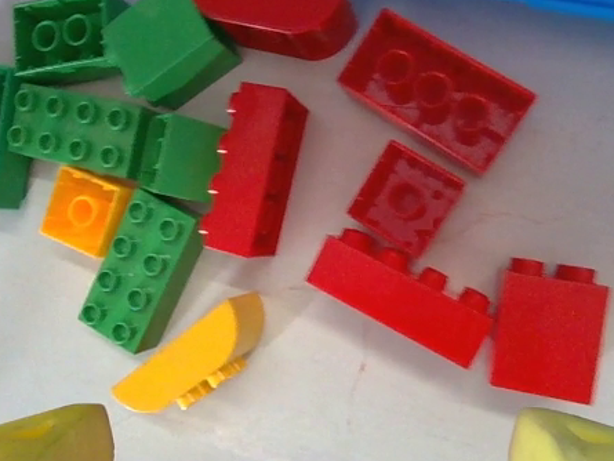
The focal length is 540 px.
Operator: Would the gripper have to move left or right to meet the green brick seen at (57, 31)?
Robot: left
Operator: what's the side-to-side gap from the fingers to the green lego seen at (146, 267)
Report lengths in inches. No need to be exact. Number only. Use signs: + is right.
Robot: -3
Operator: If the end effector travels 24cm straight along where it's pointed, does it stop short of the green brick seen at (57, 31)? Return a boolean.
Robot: False
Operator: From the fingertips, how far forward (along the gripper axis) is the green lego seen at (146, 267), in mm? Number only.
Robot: 124
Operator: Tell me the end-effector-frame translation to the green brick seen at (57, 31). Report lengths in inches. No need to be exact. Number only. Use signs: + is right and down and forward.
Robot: (-4, -2, 7)
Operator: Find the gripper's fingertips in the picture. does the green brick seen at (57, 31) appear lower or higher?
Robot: Higher
